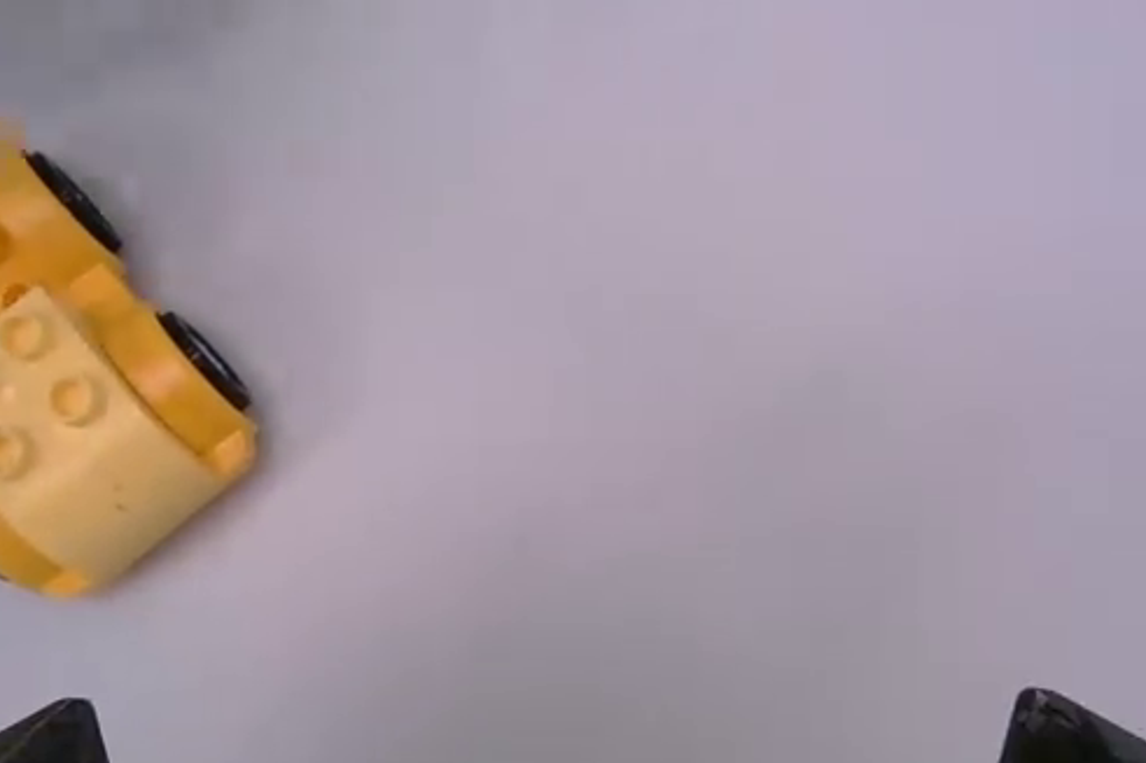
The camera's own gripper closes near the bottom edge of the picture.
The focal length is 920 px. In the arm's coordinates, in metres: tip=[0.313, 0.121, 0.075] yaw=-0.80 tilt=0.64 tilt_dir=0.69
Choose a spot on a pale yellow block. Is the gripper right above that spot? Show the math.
Pale yellow block: pixel (26, 402)
Spot straight below the gripper: (531, 660)
Gap right in the picture ≈ -0.096 m
Gap up in the picture ≈ 0.051 m
Picture right, in the arm's axes = (cos(yaw), sin(yaw)) = (cos(-0.80), sin(-0.80)) = (0.697, -0.717)
Picture up, in the arm's axes = (-sin(yaw), cos(yaw)) = (0.717, 0.697)
Move = gap right × picture right + gap up × picture up = -0.096 × (0.697, -0.717) + 0.051 × (0.717, 0.697) = (-0.030, 0.104) m
Goal = tip + move = (0.313, 0.121) + (-0.030, 0.104) = (0.283, 0.225) m
Length of the move = √((-0.030)² + 0.104²) = 0.108 m
Lined up (within 0.02 m)? 0.108 ≥ 0.02, so no
